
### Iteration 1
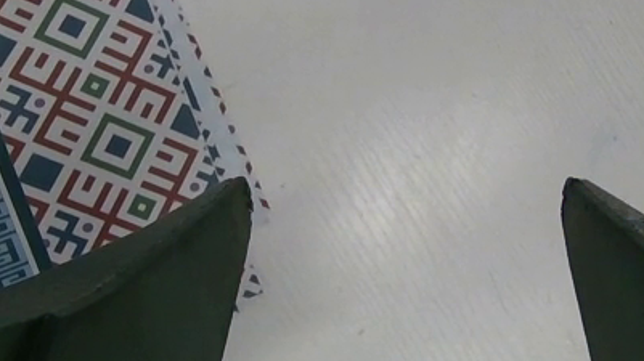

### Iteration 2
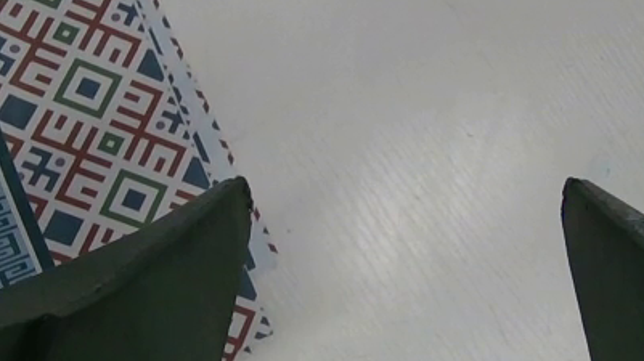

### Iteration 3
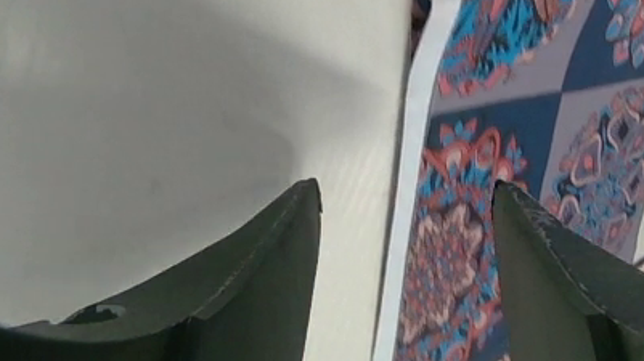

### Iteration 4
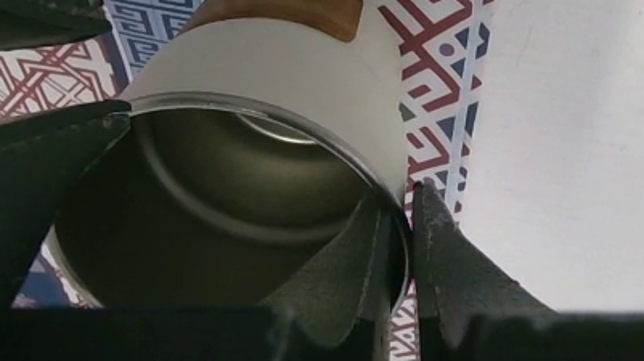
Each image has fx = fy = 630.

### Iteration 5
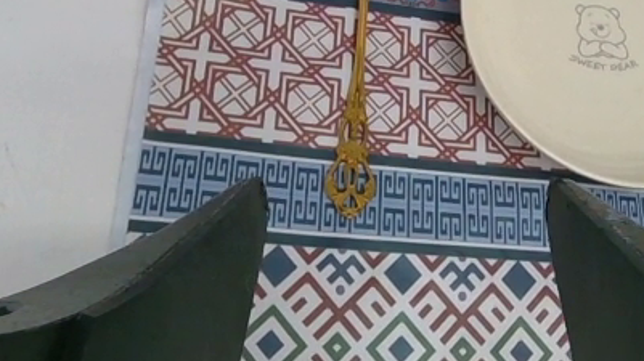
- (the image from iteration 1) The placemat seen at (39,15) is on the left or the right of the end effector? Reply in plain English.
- From what I can see, left.
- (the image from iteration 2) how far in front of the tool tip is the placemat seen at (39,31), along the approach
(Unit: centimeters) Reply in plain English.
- It's 15.4 centimeters.
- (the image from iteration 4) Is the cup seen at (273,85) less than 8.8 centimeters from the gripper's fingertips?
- yep
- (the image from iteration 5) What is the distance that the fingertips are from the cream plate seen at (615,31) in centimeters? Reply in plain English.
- 28.2 centimeters away.
